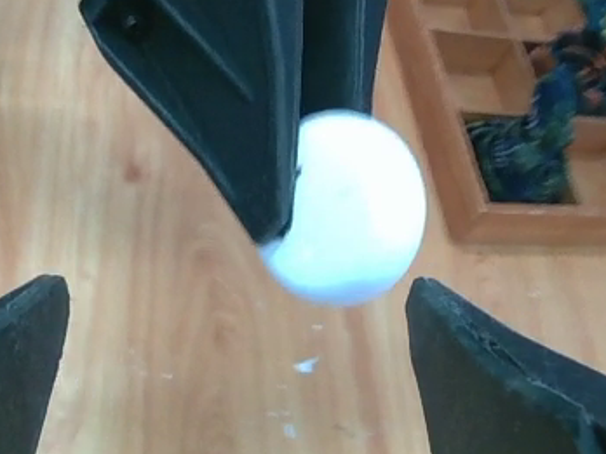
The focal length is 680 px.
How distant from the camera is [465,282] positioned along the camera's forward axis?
49.8 cm

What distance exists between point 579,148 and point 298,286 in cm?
47.6

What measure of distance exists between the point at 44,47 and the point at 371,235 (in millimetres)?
413

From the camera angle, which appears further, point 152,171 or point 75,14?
point 75,14

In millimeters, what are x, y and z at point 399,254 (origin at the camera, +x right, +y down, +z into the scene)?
(23, 7, 164)

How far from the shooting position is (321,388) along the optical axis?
0.42 m

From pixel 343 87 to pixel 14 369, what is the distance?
11.1 centimetres

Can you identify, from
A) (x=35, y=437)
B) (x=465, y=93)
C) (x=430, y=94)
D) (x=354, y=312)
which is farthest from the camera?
(x=465, y=93)

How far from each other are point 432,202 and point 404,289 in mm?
83

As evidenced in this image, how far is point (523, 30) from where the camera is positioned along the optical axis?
25.59 inches

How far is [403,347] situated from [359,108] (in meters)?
0.30

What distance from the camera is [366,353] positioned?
0.45 m

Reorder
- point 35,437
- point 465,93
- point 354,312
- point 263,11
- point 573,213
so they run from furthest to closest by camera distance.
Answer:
point 465,93
point 573,213
point 354,312
point 263,11
point 35,437

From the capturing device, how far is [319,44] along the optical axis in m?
0.19

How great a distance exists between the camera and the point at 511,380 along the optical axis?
0.306ft

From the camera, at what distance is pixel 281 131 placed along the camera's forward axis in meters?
0.17

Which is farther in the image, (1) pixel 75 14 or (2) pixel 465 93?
(2) pixel 465 93

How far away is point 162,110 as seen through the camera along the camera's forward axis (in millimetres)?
183

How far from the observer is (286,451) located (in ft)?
1.31

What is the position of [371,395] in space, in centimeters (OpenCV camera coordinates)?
(4.3, 10.6, 43.3)

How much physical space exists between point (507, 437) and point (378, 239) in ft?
0.24

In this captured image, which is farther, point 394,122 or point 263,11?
point 394,122

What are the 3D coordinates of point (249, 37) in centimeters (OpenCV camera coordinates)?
(-1.3, -4.7, 16.7)
